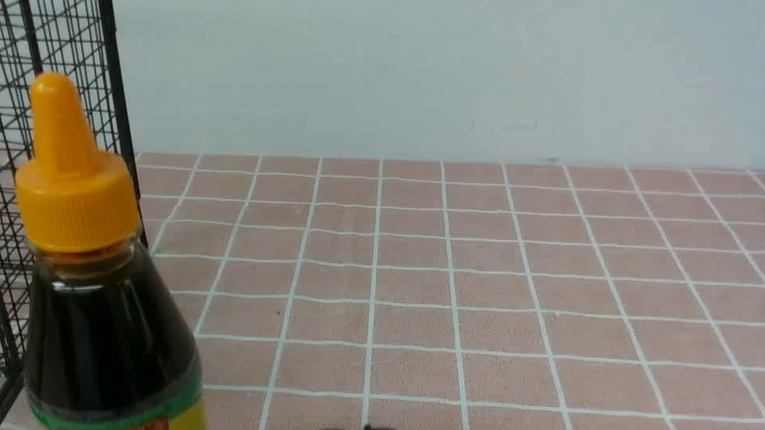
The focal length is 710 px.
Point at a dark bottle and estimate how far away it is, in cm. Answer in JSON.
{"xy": [110, 354], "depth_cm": 22.0}
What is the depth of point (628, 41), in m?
0.51
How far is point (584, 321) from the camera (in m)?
0.41
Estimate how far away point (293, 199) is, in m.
0.54
